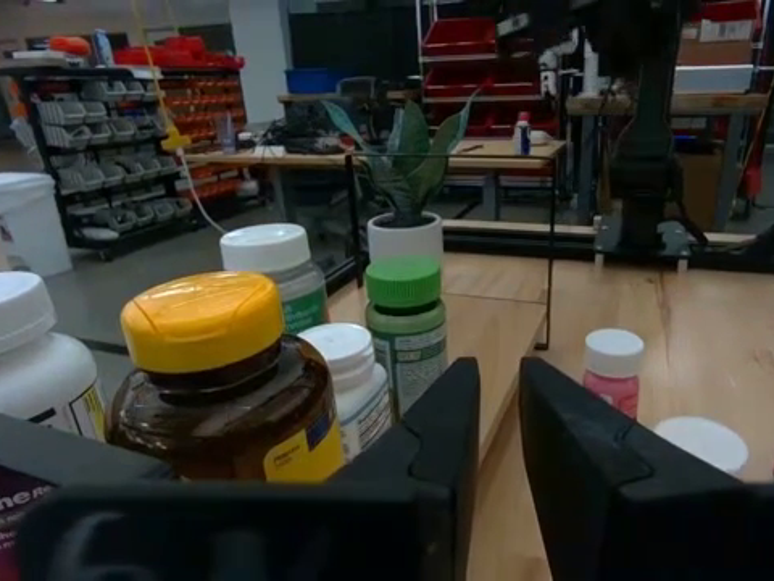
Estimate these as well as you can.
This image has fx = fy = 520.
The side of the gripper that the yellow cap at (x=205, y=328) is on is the left.
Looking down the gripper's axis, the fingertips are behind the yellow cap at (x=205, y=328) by 0.041 metres.
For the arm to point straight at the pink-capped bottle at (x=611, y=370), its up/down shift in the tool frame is 0.108 metres down.
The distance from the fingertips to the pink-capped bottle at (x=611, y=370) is 0.253 metres.
